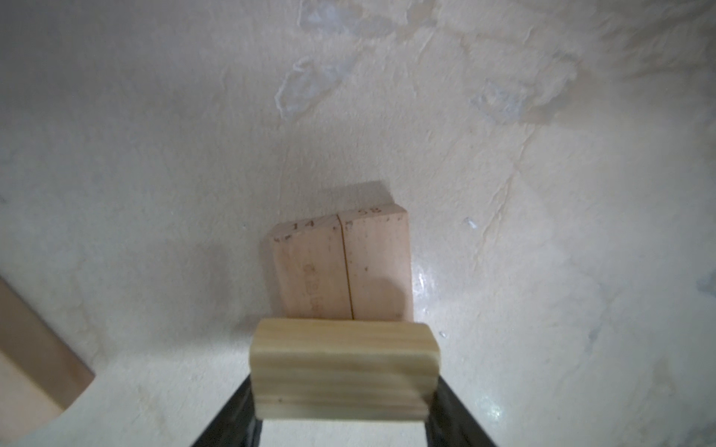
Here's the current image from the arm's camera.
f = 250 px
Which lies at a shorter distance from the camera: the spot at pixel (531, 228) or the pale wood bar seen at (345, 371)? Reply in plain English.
Of the spot at pixel (531, 228) and the pale wood bar seen at (345, 371), nearest the camera position is the pale wood bar seen at (345, 371).
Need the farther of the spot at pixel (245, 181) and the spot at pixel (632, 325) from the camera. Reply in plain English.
In terms of distance to the camera, between the spot at pixel (245, 181) and the spot at pixel (632, 325) the larger belongs to the spot at pixel (632, 325).
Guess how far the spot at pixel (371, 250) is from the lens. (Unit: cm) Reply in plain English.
The camera sees the spot at pixel (371, 250) at a depth of 9.2 cm.
